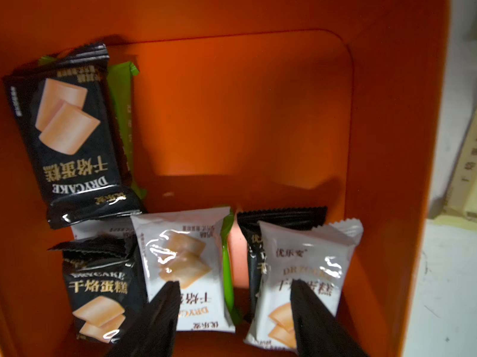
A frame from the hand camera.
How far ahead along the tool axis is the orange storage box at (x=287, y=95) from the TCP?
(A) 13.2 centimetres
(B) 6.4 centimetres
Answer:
(B) 6.4 centimetres
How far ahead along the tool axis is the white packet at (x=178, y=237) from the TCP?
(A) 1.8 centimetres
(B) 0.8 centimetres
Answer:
(A) 1.8 centimetres
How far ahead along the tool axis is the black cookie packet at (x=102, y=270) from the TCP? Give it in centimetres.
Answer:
1.3 centimetres
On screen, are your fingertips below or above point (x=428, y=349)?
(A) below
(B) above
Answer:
(B) above
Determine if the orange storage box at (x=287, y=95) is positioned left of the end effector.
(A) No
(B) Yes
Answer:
(A) No
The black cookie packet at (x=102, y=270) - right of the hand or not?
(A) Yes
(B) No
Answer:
(B) No
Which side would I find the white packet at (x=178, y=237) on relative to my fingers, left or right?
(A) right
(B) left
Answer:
(B) left
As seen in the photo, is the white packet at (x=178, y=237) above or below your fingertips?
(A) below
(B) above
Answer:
(B) above
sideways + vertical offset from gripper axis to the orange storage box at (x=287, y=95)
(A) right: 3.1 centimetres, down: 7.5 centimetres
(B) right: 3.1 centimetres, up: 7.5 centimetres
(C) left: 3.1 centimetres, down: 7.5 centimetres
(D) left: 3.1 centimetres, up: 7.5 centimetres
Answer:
(B) right: 3.1 centimetres, up: 7.5 centimetres
